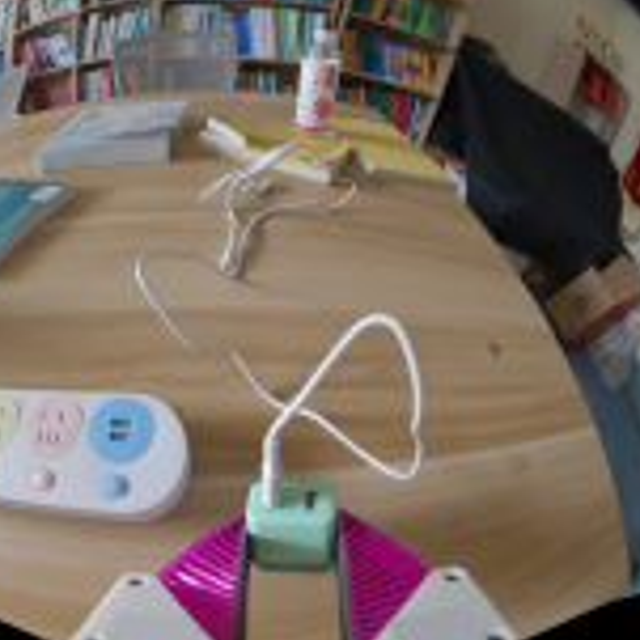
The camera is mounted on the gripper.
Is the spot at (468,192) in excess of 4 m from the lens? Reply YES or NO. NO
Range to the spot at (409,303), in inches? 14.1 in
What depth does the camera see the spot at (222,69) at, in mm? 1131 mm
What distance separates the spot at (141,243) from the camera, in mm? 335 mm
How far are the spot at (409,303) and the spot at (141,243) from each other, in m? 0.270 m
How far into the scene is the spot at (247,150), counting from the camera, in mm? 486 mm
